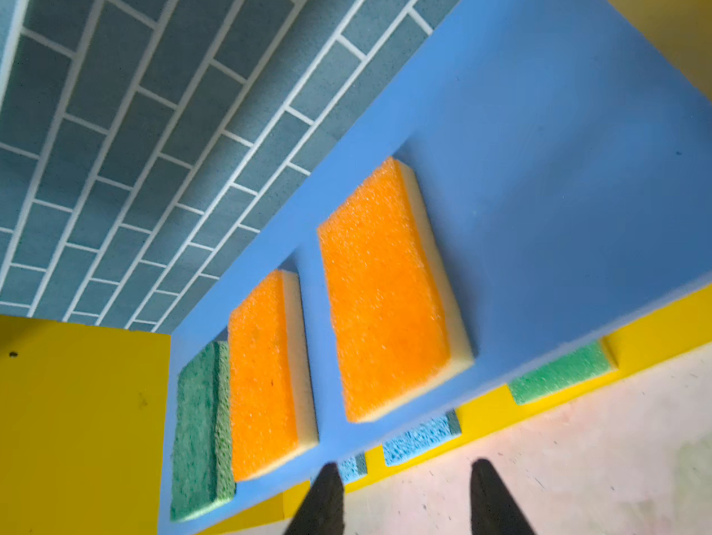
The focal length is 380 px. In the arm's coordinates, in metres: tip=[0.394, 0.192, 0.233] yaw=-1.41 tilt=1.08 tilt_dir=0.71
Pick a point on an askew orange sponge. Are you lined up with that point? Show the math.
Askew orange sponge: pixel (400, 334)
Spot straight below the gripper: (639, 447)
Offset right in the image ~ -0.050 m
Offset up in the image ~ 0.050 m
Image right, in the arm's axes = (cos(yaw), sin(yaw)) = (cos(-1.41), sin(-1.41)) = (0.160, -0.987)
Image up, in the arm's axes = (-sin(yaw), cos(yaw)) = (0.987, 0.160)
Move = offset right * image right + offset up * image up = -0.050 * (0.160, -0.987) + 0.050 * (0.987, 0.160) = (0.041, 0.057) m
New position = tip + move = (0.394, 0.192) + (0.041, 0.057) = (0.435, 0.249) m
Distance to move = sqrt(0.041**2 + 0.057**2) = 0.070 m
Lined up (within 0.02 m)? 0.070 >= 0.02, so no
